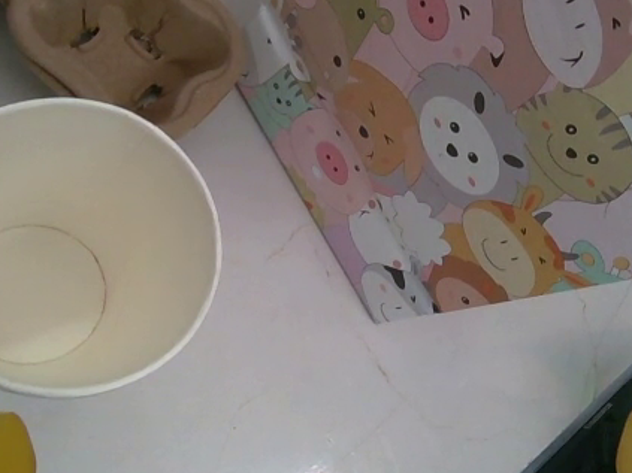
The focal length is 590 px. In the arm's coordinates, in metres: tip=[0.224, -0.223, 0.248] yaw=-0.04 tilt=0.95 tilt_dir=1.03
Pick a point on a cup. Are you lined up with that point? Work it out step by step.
Cup: pixel (60, 232)
Going straight down, the gripper lands at: (56, 439)
Error right in the picture ≈ -0.017 m
Error up in the picture ≈ 0.088 m
Picture right, in the arm's axes = (cos(yaw), sin(yaw)) = (cos(-0.04), sin(-0.04)) = (0.999, -0.040)
Picture up, in the arm's axes = (-sin(yaw), cos(yaw)) = (0.040, 0.999)
Move = error right × picture right + error up × picture up = -0.017 × (0.999, -0.040) + 0.088 × (0.040, 0.999) = (-0.013, 0.089) m
Goal = tip + move = (0.224, -0.223) + (-0.013, 0.089) = (0.211, -0.134) m
Length of the move = √((-0.013)² + 0.089²) = 0.090 m
Lined up (within 0.02 m)? 0.090 ≥ 0.02, so no
